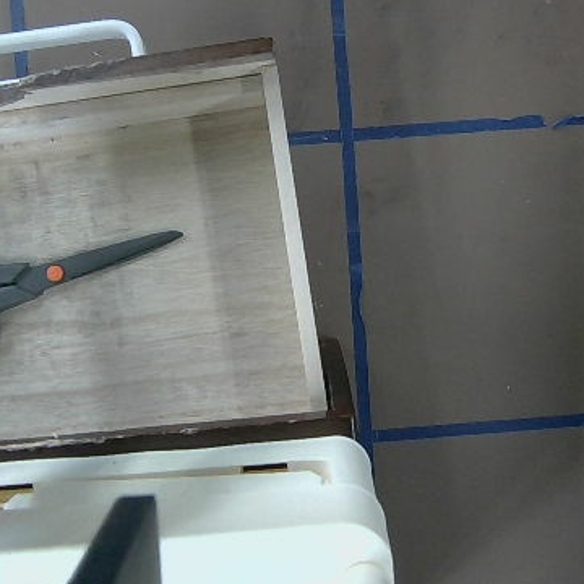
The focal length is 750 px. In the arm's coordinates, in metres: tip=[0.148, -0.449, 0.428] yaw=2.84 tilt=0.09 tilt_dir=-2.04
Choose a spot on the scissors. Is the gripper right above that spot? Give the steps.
Scissors: pixel (15, 283)
Going straight down, the gripper lands at: (336, 301)
Offset right in the picture ≈ -0.197 m
Offset up in the picture ≈ 0.029 m
Picture right, in the arm's axes = (cos(yaw), sin(yaw)) = (cos(2.84), sin(2.84)) = (-0.955, 0.297)
Picture up, in the arm's axes = (-sin(yaw), cos(yaw)) = (-0.297, -0.955)
Move = offset right × picture right + offset up × picture up = -0.197 × (-0.955, 0.297) + 0.029 × (-0.297, -0.955) = (0.180, -0.086) m
New position = tip + move = (0.148, -0.449) + (0.180, -0.086) = (0.328, -0.535) m
Length of the move = √(0.180² + (-0.086)²) = 0.199 m
Lined up (within 0.02 m)? 0.199 ≥ 0.02, so no
